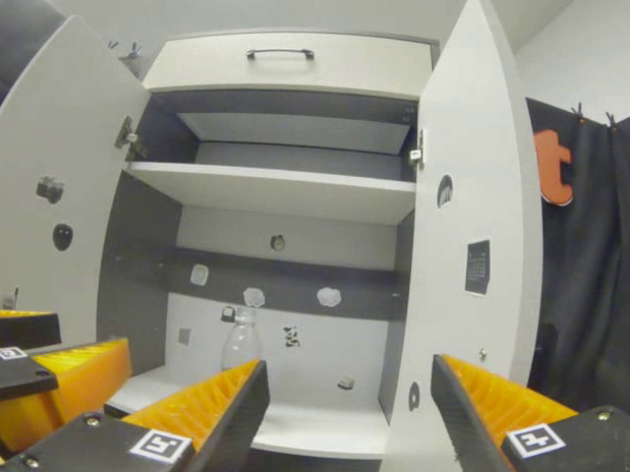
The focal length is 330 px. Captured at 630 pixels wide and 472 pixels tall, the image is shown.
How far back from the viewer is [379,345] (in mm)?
665

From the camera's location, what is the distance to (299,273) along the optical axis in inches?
26.97

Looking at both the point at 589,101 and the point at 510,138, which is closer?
the point at 510,138

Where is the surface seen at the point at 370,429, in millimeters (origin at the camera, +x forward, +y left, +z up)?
(514, -96, -421)

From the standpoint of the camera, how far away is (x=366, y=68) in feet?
1.453

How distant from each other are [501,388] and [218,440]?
0.346 ft

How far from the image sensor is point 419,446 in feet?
0.853

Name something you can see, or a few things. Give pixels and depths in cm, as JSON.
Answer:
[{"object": "bottle", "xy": [241, 341], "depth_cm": 46.0}]

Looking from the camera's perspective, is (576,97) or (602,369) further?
(576,97)

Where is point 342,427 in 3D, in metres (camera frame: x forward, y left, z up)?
(0.525, -0.042, -0.418)

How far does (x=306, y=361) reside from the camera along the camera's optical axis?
66.2 cm

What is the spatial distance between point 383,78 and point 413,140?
0.130 m

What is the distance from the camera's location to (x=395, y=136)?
583 mm

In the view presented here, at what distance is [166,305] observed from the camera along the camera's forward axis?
2.139 feet

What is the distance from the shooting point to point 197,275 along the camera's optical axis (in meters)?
0.667

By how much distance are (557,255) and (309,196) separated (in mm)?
719

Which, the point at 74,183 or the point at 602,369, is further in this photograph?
the point at 602,369

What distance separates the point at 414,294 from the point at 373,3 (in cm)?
184.8
